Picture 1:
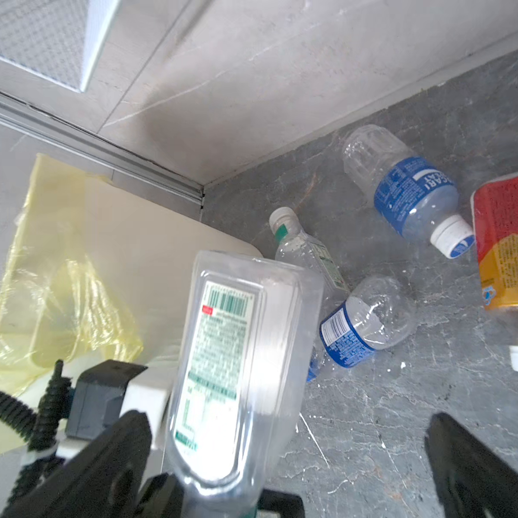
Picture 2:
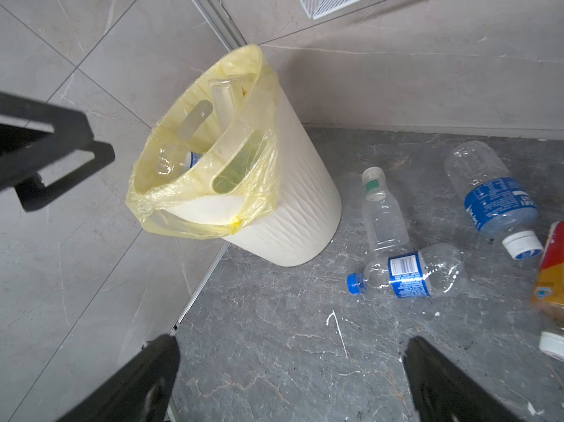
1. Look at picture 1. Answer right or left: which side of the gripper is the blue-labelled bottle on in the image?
Right.
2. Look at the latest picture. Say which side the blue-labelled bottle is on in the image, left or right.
Right.
